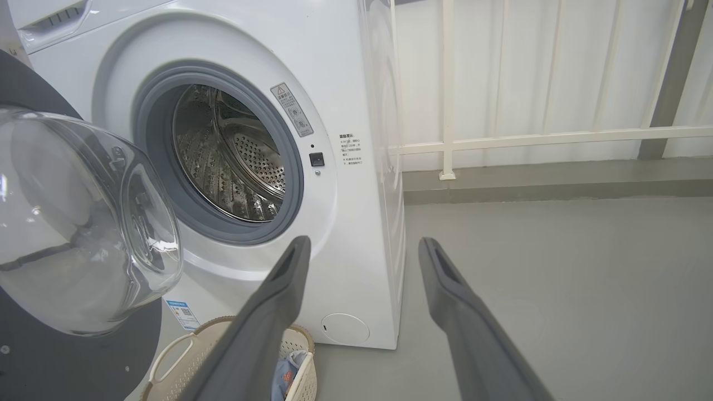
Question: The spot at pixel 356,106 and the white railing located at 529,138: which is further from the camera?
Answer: the white railing located at 529,138

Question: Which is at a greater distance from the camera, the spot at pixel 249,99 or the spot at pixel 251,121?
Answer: the spot at pixel 251,121

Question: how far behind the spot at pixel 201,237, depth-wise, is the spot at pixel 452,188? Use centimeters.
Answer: 65.1 cm

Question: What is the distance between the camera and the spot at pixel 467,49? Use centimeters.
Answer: 112.0 cm

